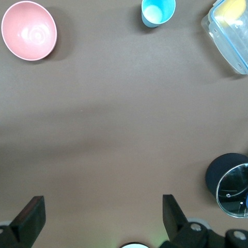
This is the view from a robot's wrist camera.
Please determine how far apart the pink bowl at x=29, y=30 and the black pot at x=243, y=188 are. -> 74.6 cm
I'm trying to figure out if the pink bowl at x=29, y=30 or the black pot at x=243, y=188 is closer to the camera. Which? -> the pink bowl
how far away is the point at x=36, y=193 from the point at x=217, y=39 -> 68.5 cm
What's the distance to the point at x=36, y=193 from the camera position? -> 63.0 cm
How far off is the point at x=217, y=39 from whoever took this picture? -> 50.4 cm
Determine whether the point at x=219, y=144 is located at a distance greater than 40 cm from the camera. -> yes
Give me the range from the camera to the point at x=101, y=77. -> 55.3 cm
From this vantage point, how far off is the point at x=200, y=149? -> 61.1 cm
